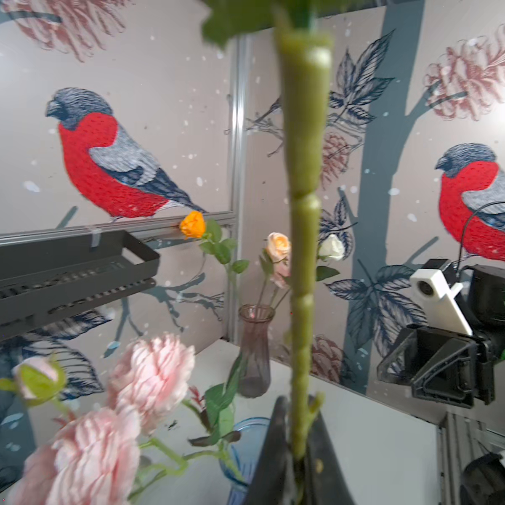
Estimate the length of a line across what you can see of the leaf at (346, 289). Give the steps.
True size ≈ 11.4 cm
Endpoints: (329, 289), (368, 289)
Size in the image = 368 − 329 = 39 px
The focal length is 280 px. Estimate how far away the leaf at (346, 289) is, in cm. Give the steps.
Depth = focal length × true size / size in the image = 280 × 11.4 / 39 = 81.8 cm
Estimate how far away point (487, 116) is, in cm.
62.1
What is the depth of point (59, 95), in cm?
51.1
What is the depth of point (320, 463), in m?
0.066
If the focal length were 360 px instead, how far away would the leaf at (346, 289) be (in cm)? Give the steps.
Depth = focal length × true size / size in the image = 360 × 11.4 / 39 = 105.2 cm
